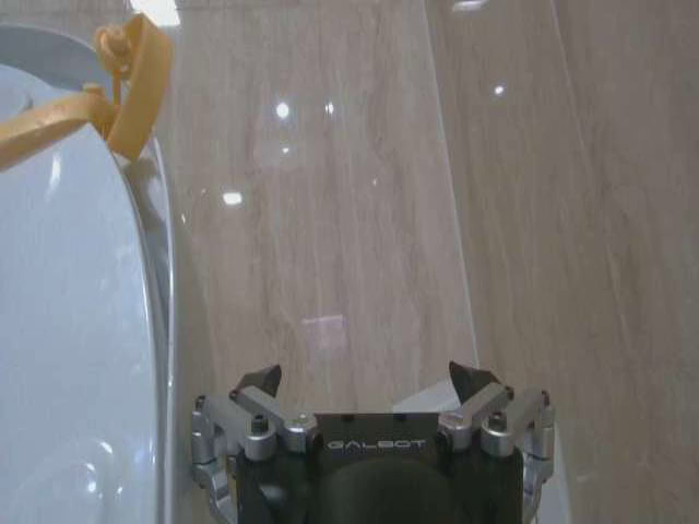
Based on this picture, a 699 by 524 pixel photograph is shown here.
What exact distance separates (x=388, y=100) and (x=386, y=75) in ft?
0.116

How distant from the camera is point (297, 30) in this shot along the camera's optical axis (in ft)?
1.872

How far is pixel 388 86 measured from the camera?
1.862 ft

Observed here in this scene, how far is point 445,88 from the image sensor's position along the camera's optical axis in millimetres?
576

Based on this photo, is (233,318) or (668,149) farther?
(233,318)

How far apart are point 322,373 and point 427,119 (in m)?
0.338

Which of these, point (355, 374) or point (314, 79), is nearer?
point (355, 374)

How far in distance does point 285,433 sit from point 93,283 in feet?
0.344

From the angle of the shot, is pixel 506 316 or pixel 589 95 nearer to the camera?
pixel 589 95

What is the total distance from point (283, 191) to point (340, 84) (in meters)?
0.164

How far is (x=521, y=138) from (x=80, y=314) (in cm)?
44.1

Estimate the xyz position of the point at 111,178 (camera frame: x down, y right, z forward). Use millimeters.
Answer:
(-35, -125, 182)

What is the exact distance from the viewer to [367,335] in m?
0.482

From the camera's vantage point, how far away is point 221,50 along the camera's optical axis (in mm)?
549

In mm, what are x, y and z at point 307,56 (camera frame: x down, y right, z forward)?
(-255, -71, 564)

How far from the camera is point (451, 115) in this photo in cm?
56.6

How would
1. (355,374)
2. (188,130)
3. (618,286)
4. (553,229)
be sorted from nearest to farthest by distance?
(618,286)
(553,229)
(355,374)
(188,130)

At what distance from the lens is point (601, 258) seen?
12.44 inches

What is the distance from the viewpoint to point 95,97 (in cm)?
21.0

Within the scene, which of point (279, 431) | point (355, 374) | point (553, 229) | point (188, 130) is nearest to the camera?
point (279, 431)

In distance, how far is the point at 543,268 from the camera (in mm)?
402

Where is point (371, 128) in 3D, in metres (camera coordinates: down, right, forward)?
(-0.164, 0.031, 0.549)

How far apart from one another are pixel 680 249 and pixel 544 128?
170mm
